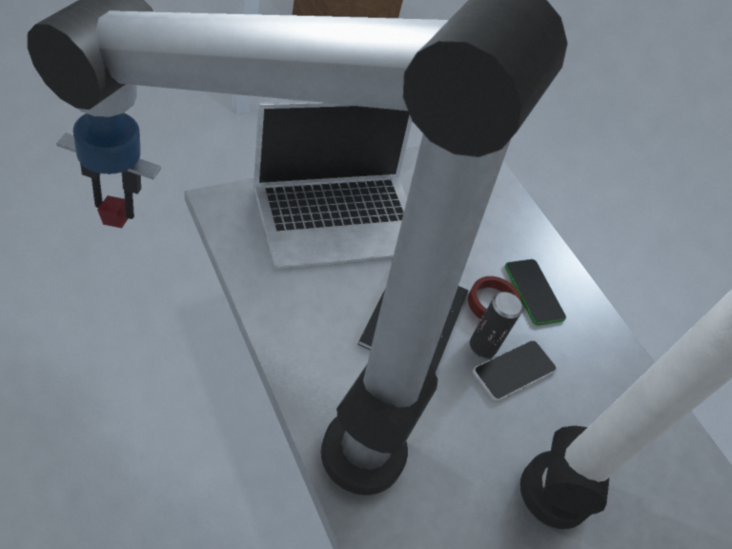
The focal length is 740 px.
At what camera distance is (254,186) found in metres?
1.446

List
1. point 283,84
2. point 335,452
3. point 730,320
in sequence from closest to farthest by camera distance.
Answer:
point 283,84 → point 730,320 → point 335,452

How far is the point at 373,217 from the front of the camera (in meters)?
1.453

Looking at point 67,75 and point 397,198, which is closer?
point 67,75

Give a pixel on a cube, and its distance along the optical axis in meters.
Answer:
(112, 212), 1.033 meters

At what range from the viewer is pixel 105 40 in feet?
2.543

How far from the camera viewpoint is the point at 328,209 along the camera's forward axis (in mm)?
1445

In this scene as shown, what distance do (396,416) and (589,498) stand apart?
0.335m

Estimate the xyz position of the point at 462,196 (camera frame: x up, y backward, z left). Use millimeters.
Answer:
(70, -669, -87)

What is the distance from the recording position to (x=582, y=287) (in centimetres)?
146.6

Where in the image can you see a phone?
(514, 370)

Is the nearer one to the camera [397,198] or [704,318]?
[704,318]

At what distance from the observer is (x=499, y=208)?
5.113 feet

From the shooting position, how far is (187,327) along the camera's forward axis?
2.263m

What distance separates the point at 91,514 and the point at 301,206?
3.390 ft

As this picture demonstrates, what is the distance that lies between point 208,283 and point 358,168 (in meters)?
1.044

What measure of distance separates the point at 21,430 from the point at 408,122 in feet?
4.387

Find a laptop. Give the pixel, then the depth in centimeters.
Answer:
(329, 181), 149.2 centimeters

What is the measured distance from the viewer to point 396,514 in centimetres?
110.9

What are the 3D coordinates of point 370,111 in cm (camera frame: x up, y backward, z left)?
(30.8, -139.7, -0.8)
